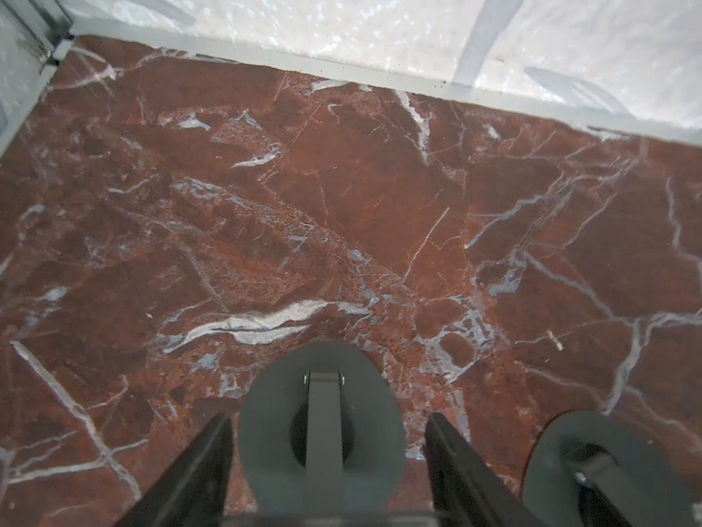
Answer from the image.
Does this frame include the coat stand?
no
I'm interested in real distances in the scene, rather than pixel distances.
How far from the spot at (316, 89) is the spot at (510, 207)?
6.5 inches
